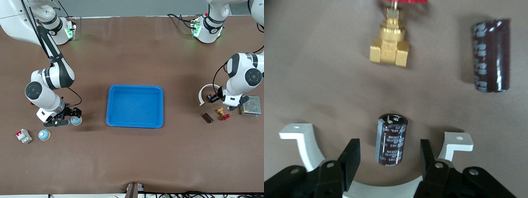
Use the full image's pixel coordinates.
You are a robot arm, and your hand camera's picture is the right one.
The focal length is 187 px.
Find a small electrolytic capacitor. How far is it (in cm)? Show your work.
Location: (392, 138)
Edge pixels: (386, 165), (394, 114)
Span in the image = √((394 − 386)² + (165 − 114)²) = 52 px
True span ≈ 5.3 cm
Depth = focal length × true span ÷ span in the image = 187 × 5.3 ÷ 52 = 19.1 cm
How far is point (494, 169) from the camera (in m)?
0.214
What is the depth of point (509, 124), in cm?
19.9
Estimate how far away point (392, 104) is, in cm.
20.3
